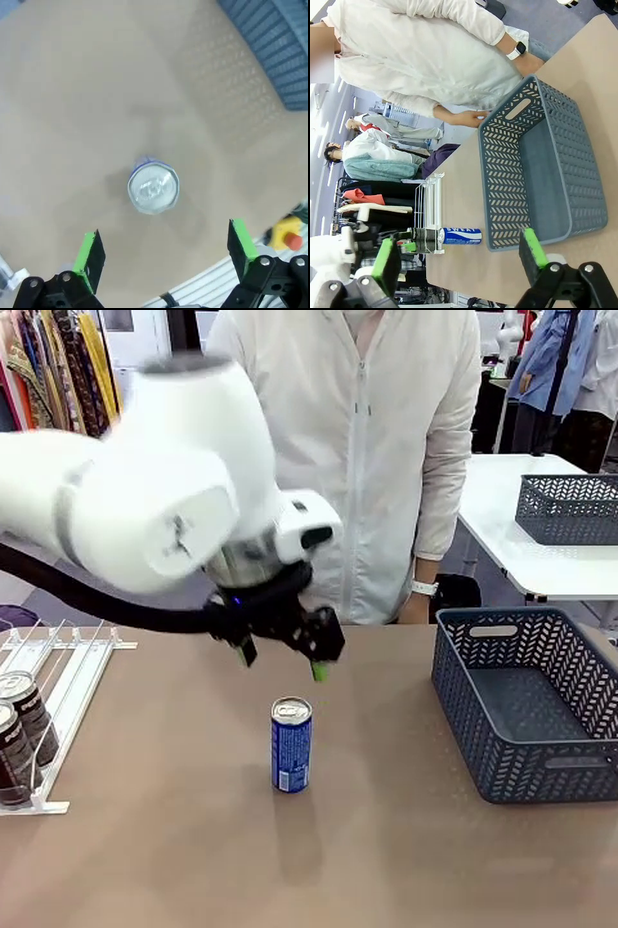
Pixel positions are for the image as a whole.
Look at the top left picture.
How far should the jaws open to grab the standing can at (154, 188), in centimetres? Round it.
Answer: 5 centimetres.
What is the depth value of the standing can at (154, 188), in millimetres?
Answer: 225 millimetres.
